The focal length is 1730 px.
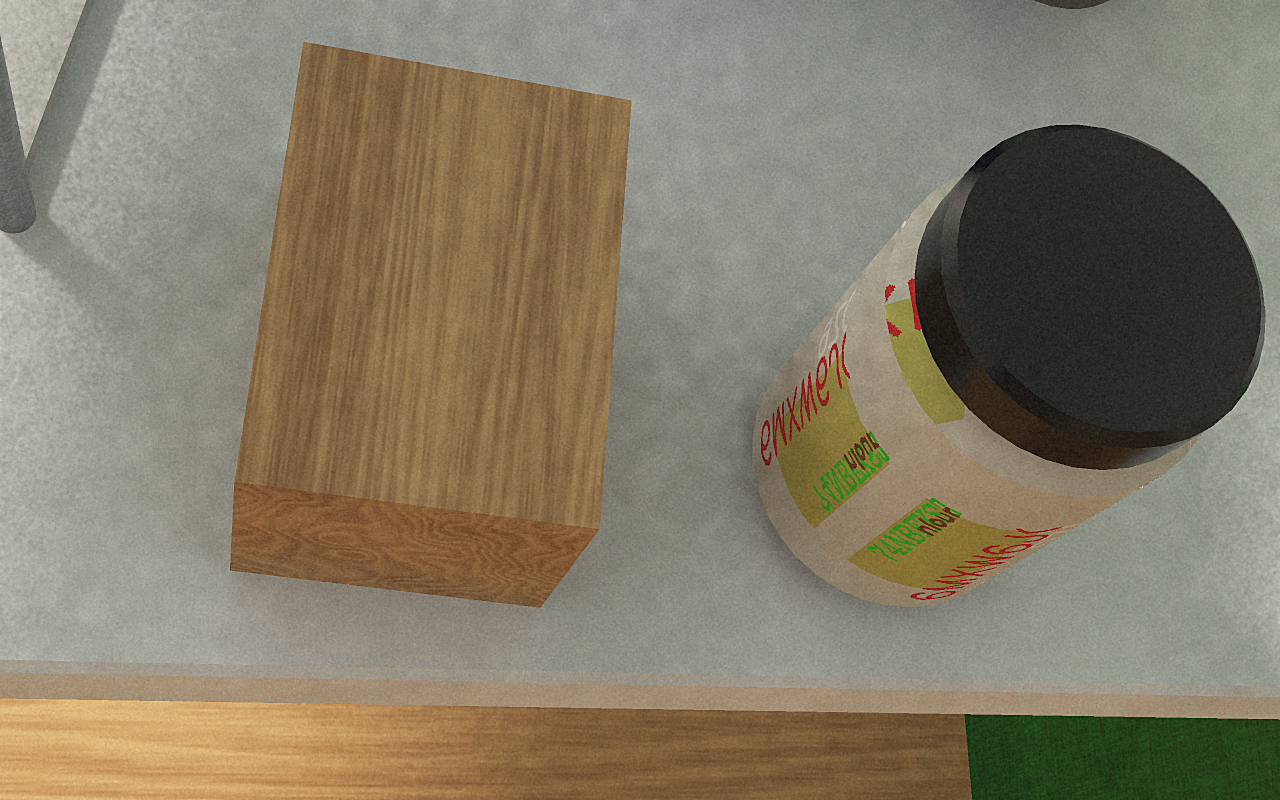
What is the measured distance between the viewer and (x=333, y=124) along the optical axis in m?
0.307

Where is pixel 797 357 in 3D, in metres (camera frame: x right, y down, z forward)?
(0.031, -0.008, 0.343)

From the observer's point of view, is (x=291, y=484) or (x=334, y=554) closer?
(x=291, y=484)

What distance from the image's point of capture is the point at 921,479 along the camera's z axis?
299 millimetres

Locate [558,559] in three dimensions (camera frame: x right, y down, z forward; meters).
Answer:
(-0.015, 0.029, 0.311)

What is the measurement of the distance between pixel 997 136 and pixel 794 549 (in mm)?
122

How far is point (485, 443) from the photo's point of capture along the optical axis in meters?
0.293

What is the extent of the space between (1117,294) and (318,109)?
0.142m

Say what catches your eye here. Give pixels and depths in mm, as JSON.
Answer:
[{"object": "block", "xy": [434, 332], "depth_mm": 298}]

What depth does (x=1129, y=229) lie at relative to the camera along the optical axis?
0.282m

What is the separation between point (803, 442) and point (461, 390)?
7.2 centimetres

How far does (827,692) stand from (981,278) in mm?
119

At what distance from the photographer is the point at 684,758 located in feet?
4.128

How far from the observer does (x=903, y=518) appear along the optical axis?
0.313 metres

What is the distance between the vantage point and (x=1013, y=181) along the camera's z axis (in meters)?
0.280

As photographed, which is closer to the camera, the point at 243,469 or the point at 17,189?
the point at 243,469

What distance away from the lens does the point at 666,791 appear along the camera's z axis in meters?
1.247

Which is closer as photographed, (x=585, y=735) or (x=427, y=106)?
(x=427, y=106)
